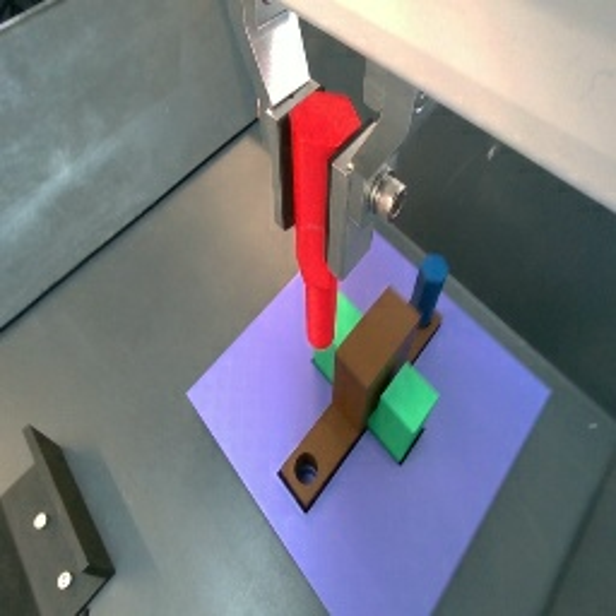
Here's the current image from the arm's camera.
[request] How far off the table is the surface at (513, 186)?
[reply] 10.8 cm.
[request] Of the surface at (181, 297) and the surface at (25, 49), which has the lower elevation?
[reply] The surface at (181, 297).
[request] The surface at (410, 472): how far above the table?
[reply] 5.3 cm.
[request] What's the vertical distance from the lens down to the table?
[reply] 36.4 cm.
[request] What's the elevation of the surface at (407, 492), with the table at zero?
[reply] 5.3 cm.
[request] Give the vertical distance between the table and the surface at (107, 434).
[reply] 0.0 cm.
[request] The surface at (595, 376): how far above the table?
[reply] 1.9 cm.
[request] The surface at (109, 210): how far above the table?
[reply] 2.0 cm.
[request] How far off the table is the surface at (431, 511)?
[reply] 5.3 cm.
